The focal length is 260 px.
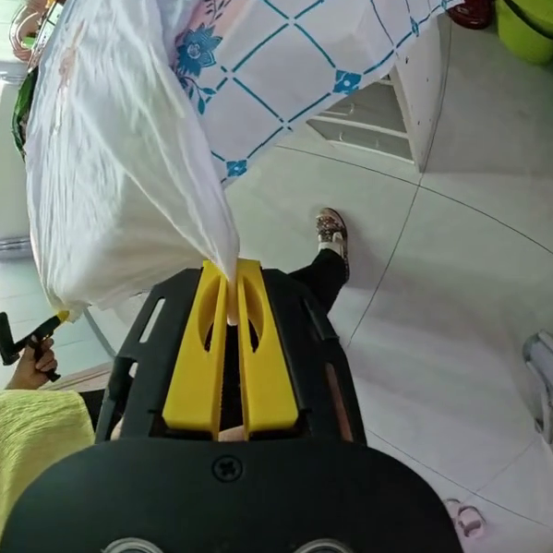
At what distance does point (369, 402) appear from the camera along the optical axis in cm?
87.0

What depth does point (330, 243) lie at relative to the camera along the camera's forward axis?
2.635 feet

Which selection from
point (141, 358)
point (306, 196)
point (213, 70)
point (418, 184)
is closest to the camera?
point (141, 358)

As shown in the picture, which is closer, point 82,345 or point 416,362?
point 416,362

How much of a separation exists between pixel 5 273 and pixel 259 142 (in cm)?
354.9

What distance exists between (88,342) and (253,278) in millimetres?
2999

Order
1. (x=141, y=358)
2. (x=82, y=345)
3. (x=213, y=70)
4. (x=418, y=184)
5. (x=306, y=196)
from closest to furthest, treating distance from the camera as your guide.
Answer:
1. (x=141, y=358)
2. (x=213, y=70)
3. (x=418, y=184)
4. (x=306, y=196)
5. (x=82, y=345)

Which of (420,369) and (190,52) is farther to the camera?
(420,369)

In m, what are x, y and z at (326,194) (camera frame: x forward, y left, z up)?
(0.858, -0.176, 0.278)

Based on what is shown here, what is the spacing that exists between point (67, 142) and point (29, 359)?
48.9cm

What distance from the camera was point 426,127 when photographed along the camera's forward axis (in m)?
0.52

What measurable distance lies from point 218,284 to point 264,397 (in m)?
0.05

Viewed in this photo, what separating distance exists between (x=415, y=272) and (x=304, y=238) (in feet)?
1.31

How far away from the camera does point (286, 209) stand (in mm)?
951

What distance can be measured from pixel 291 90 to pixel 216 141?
0.05m

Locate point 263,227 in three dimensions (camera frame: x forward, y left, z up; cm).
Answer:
(102.4, 4.9, 19.6)

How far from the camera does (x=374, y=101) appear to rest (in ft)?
1.19

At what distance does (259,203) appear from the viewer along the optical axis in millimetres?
1014

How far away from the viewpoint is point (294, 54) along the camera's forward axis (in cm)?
9.2

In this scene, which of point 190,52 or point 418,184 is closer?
point 190,52

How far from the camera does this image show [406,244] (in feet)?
2.43

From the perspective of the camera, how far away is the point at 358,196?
0.80 m

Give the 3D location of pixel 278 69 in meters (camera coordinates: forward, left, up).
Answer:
(0.098, -0.005, 0.095)
